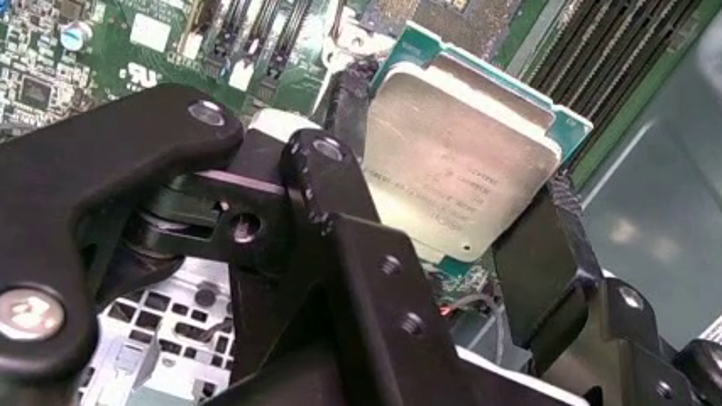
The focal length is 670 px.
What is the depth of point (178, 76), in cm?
26.2
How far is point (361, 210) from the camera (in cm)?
10.2
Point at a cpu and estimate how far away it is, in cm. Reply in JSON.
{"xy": [462, 154], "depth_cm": 15.0}
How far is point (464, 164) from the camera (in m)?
0.151
